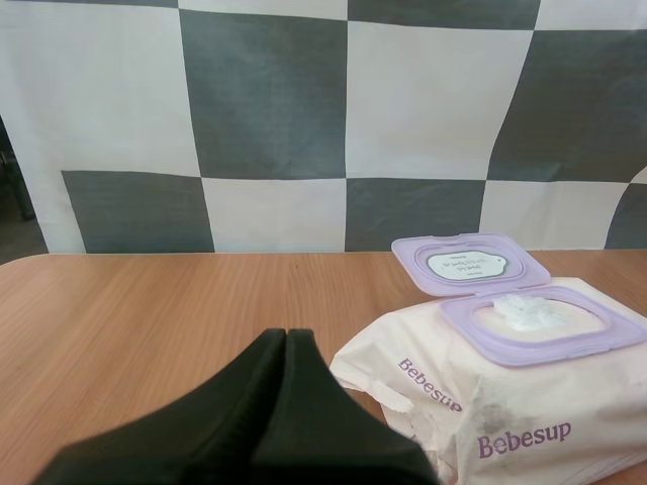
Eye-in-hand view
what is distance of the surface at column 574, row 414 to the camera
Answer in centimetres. 19.3
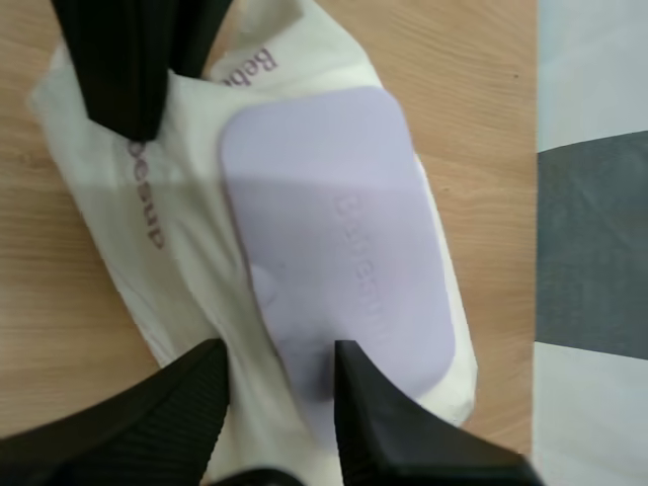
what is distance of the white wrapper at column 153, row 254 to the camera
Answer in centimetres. 12.0
